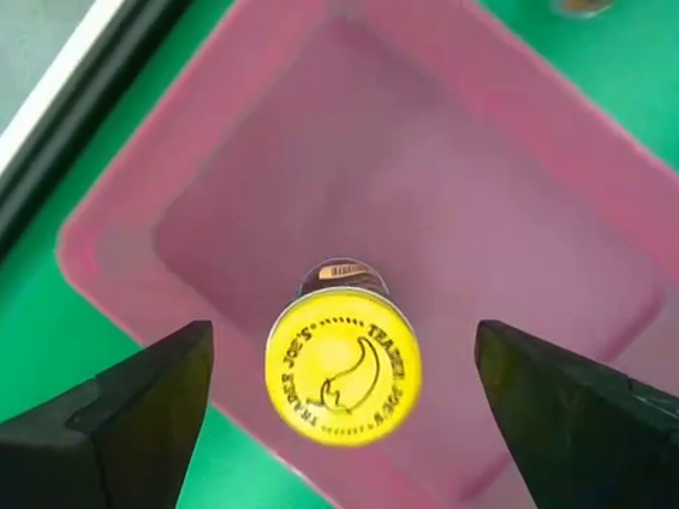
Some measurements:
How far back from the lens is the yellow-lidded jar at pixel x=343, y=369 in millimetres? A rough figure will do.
140 mm
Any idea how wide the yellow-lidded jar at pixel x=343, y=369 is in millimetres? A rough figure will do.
48 mm
